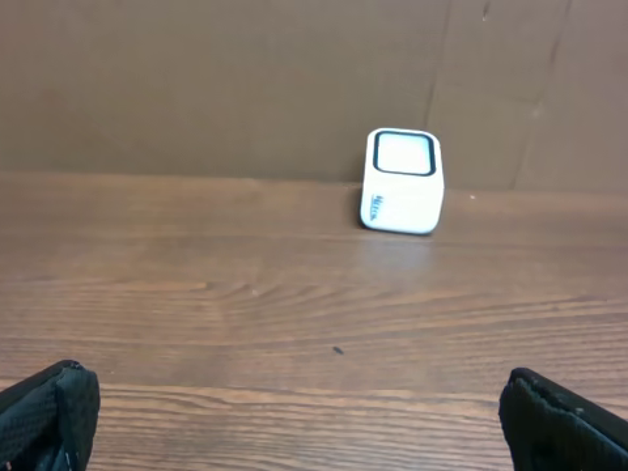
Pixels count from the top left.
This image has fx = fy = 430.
Estimate the distance between the camera and pixel (x=24, y=366). [meters] Use a full sentence. Answer: The camera sees pixel (x=24, y=366) at a depth of 0.300 m.
Please compute the straight-line distance between pixel (x=261, y=234) and pixel (x=322, y=452). [meters] Use a full sentence. Answer: Pixel (x=322, y=452) lies at a distance from pixel (x=261, y=234) of about 0.268 m.
I wonder if pixel (x=461, y=381) is further away from the camera than pixel (x=97, y=259). Answer: no
How far off is pixel (x=487, y=285) from whoever took this picture? [meters] Use a full sentence. Answer: Looking through the camera, pixel (x=487, y=285) is about 0.422 m away.
How far from the camera would you say pixel (x=322, y=452) is? [meters] Use a full sentence. Answer: Seen from the camera, pixel (x=322, y=452) lies at a depth of 0.261 m.
Can you see whether pixel (x=274, y=289) or pixel (x=261, y=234) is farther from the camera? Use a full sentence. Answer: Of pixel (x=274, y=289) and pixel (x=261, y=234), the more distant from the viewpoint is pixel (x=261, y=234).
Please compute the straight-line distance between pixel (x=97, y=259) and pixel (x=461, y=381). [meters] Use a full sentence. Answer: The real-world distance between pixel (x=97, y=259) and pixel (x=461, y=381) is approximately 0.355 m.
